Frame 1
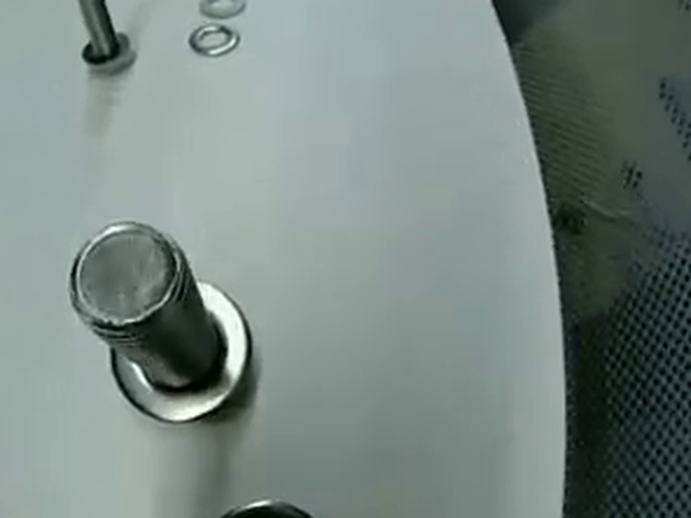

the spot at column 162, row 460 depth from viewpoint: 11.8 centimeters.
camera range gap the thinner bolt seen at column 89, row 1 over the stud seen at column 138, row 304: 7.0 centimeters.
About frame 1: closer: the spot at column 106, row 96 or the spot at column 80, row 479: The spot at column 80, row 479.
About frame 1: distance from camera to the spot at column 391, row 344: 14.2 centimeters.
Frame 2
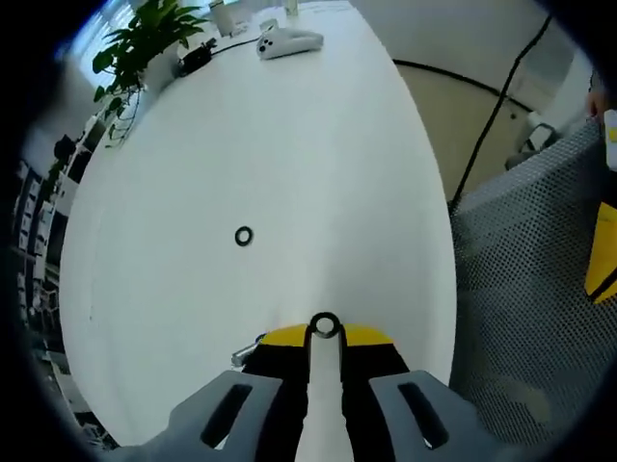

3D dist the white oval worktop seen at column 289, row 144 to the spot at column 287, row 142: 0.4 centimeters.
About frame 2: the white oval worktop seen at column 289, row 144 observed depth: 20.8 centimeters.
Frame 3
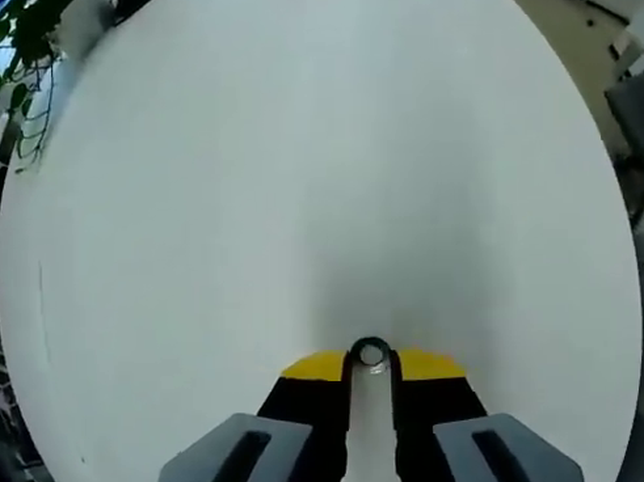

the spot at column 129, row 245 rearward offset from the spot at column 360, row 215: 3.1 centimeters.
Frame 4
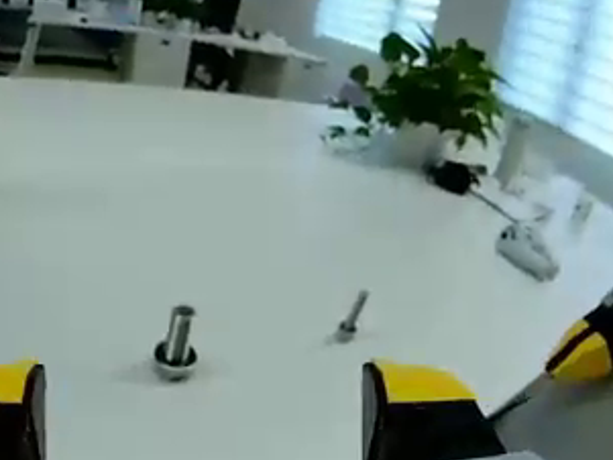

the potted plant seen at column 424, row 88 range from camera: 100.7 centimeters.
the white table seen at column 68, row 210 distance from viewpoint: 49.3 centimeters.
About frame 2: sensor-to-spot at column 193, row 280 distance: 17.5 centimeters.
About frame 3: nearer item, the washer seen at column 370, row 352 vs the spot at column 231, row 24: The washer seen at column 370, row 352.
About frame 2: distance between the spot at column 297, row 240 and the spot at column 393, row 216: 8.8 centimeters.
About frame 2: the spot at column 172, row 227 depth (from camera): 19.7 centimeters.
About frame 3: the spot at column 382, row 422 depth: 11.7 centimeters.
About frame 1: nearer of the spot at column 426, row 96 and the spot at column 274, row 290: The spot at column 274, row 290.
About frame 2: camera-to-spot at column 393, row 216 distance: 17.2 centimeters.
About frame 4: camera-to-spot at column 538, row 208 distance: 107.3 centimeters.
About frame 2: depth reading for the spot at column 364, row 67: 25.1 centimeters.
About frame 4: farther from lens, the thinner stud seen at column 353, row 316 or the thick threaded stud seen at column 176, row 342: The thinner stud.
